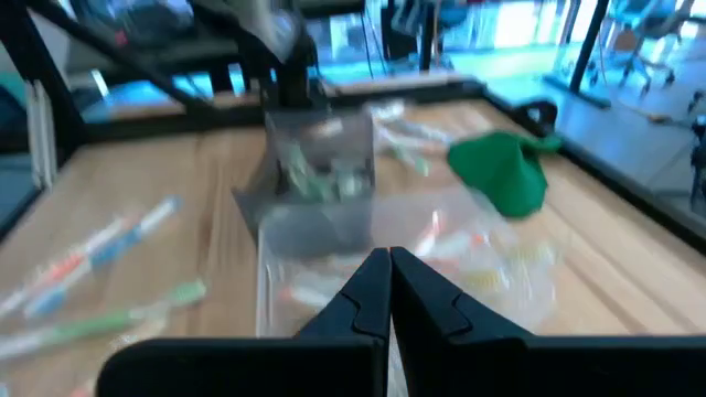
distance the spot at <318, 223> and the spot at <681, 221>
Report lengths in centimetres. 39.6cm.
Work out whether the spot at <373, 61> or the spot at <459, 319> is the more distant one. The spot at <373, 61>.
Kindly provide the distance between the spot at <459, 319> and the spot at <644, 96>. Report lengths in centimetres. 411.0cm.
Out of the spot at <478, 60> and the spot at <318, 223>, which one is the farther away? The spot at <478, 60>.
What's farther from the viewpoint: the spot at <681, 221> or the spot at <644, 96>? The spot at <644, 96>.
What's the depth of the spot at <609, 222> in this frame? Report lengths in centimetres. 41.2cm.
